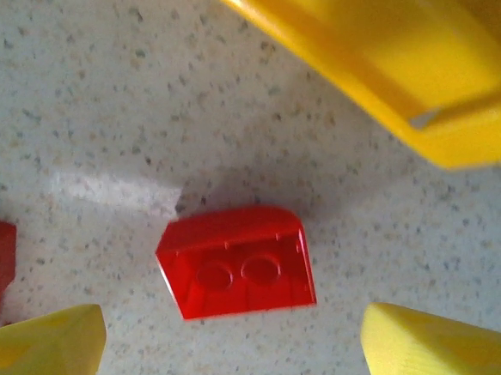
Straight-line range from the fingertips to the small red lego @ (235, 261): 23 mm.
The end effector points straight at the yellow bin @ (412, 51) after shifting 32 mm to the right and 69 mm up.
